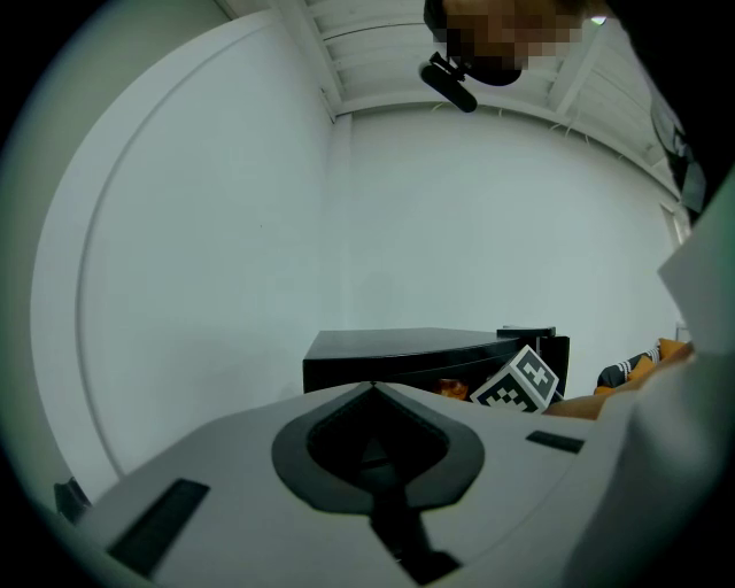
depth order pixel (417, 280) vs the pale wall at (229, 229) - farther: pixel (417, 280)
depth reading for the fridge at (425, 351): 16.7 centimetres
closer: pixel (401, 260) or pixel (221, 355): pixel (221, 355)
deeper of pixel (373, 293) and pixel (268, 347): pixel (373, 293)
depth at pixel (379, 219): 103.0 centimetres
distance from camera to pixel (295, 380): 71.9 centimetres
